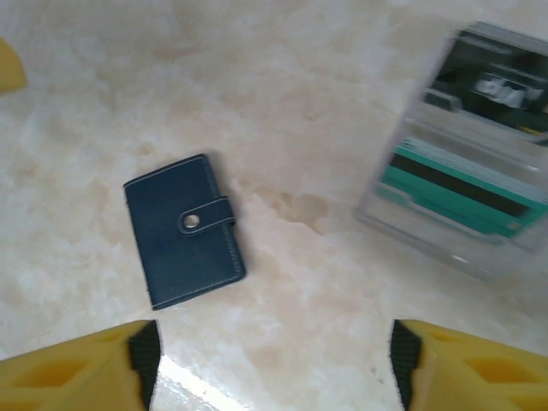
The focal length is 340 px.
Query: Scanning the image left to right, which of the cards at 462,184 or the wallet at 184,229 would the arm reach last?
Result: The cards
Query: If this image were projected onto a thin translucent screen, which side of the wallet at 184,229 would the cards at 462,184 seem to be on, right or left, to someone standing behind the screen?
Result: Left
